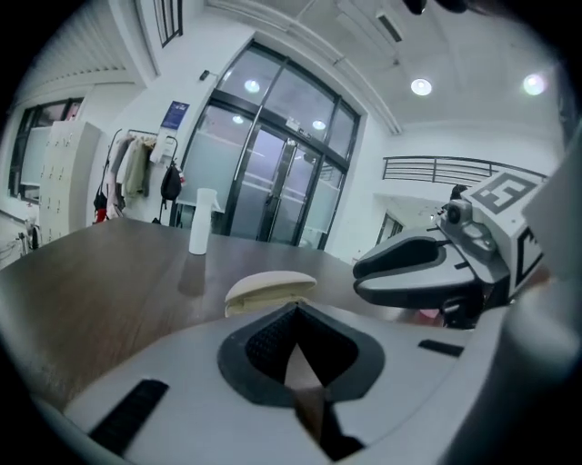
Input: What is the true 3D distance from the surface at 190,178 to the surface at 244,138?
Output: About 115.5 centimeters apart.
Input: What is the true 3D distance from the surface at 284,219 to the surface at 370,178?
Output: About 268.8 centimeters apart.
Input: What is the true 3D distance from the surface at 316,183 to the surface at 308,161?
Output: About 51.9 centimeters apart.
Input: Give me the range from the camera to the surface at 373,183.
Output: About 347.5 centimeters.
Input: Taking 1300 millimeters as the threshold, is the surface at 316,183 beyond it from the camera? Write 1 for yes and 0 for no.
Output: 1
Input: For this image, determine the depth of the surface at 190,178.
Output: It's about 187.7 centimeters away.
